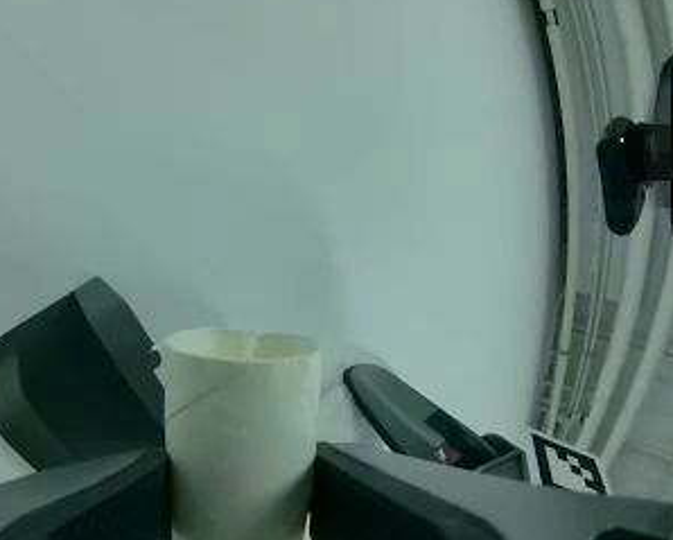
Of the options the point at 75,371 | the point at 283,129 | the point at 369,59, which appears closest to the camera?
the point at 75,371

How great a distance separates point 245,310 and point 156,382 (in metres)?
0.143

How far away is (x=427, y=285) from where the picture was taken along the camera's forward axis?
533 millimetres

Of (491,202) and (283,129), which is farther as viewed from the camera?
(491,202)

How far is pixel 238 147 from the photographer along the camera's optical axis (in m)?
0.262

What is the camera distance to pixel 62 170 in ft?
0.541

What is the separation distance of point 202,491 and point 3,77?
249mm

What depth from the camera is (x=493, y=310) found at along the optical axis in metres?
0.791

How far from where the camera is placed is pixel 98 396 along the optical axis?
0.647ft

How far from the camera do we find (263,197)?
28.7cm

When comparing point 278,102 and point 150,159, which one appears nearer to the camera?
point 150,159

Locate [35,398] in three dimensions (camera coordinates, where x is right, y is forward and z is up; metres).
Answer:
(-0.199, 0.161, -0.089)

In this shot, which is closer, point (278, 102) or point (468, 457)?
point (468, 457)

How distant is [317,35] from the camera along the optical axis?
0.313 metres

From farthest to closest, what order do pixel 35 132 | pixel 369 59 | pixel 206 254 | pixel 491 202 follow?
pixel 491 202
pixel 369 59
pixel 206 254
pixel 35 132

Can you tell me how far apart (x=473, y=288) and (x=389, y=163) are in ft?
1.185

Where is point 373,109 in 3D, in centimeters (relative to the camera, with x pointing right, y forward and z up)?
(4.9, 38.7, 18.3)

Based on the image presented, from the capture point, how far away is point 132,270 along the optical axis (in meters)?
0.208

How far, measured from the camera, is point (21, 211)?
5.84 inches

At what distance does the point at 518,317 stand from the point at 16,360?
111.5 cm

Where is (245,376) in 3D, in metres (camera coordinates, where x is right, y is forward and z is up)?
(-0.019, 0.071, -0.024)

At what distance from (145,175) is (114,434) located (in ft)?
0.671
